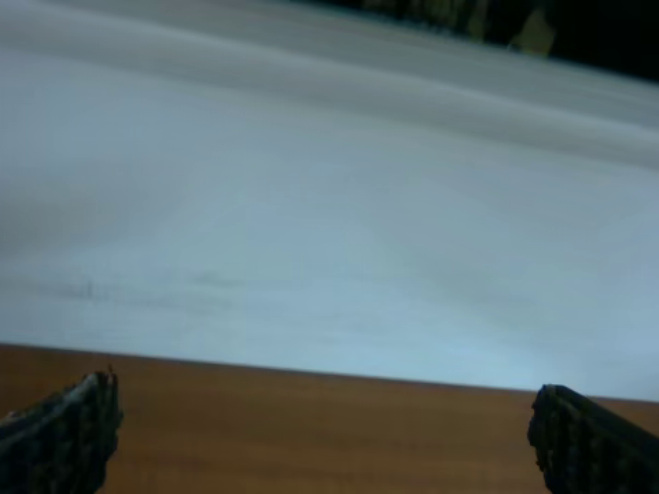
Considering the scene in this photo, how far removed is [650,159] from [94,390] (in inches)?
12.78

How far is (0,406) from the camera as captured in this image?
436 mm

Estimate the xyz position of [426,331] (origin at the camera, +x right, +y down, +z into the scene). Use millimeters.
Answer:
(98, 86, 452)

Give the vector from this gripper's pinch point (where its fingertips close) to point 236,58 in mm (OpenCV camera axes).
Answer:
(-47, -130, 131)

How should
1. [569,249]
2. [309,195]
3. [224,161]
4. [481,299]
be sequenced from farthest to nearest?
1. [481,299]
2. [569,249]
3. [309,195]
4. [224,161]

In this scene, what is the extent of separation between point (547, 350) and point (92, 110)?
19.01 inches

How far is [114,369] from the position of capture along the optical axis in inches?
18.93

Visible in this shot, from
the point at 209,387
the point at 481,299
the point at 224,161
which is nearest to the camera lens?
the point at 224,161

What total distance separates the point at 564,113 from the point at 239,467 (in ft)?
1.39

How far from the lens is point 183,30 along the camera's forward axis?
0.22 m

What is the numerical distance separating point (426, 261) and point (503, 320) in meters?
0.14

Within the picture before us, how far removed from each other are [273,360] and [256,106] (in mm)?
333

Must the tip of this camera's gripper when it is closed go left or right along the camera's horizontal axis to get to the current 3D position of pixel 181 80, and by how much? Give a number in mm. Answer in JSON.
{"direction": "left", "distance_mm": 77}

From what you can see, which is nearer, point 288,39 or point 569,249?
point 288,39

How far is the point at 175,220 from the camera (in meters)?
0.32

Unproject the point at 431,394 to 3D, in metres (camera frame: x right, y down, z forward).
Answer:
(0.125, 0.180, 0.542)

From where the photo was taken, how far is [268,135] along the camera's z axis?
0.852 feet

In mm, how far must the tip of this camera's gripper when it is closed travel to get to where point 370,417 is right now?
447

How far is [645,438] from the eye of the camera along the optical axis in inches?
2.73

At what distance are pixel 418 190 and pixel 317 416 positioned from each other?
1.025ft

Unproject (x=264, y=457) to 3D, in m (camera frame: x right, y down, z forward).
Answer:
(-0.067, 0.218, 0.459)

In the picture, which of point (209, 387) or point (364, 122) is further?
point (209, 387)

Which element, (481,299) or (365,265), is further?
(481,299)

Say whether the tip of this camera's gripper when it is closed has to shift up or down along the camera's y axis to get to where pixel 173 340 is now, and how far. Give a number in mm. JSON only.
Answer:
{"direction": "down", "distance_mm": 64}

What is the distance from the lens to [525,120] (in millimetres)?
256

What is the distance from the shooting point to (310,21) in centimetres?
23.4

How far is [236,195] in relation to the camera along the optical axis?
11.72 inches
